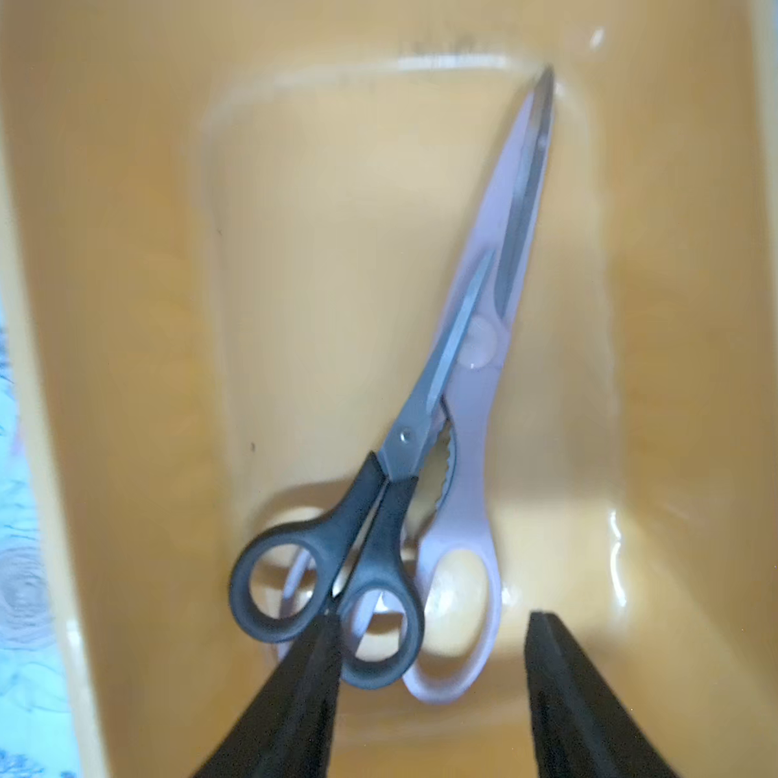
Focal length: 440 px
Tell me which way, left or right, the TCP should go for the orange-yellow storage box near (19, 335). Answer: Left.
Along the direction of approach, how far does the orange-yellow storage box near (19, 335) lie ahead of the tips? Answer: 0.6 inches.
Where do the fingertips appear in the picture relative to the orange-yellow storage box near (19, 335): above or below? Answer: Below.
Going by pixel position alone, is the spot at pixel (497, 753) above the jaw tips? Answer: No.
